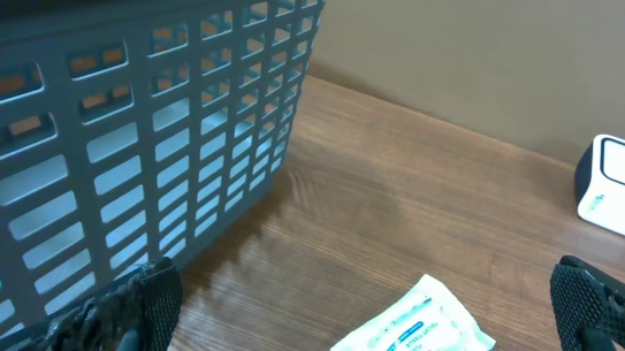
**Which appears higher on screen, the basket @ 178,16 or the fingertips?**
the basket @ 178,16

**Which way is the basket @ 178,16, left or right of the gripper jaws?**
left

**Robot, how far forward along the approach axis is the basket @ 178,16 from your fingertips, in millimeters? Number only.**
122

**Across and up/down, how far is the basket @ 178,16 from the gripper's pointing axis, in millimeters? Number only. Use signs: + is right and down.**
-93, -49

